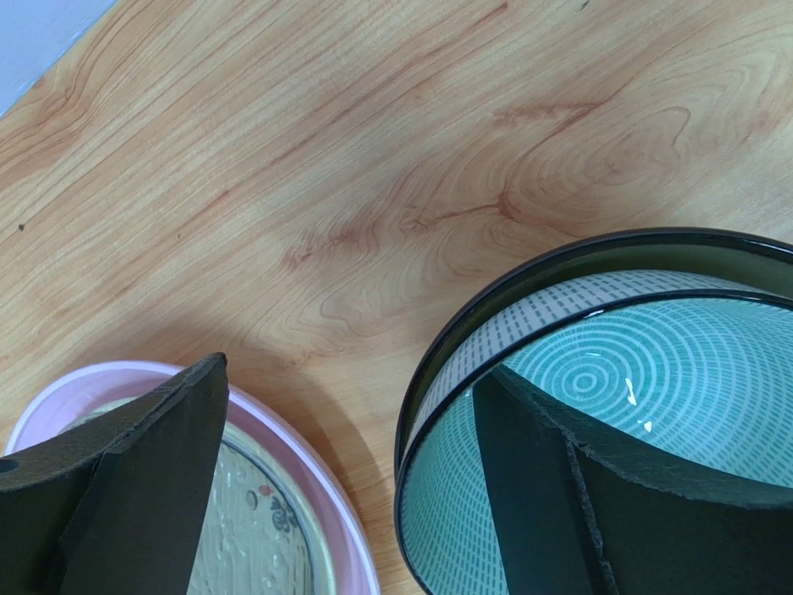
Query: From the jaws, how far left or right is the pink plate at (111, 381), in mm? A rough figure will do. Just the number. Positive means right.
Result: -102
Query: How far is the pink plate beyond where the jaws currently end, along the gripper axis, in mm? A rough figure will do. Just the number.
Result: 38
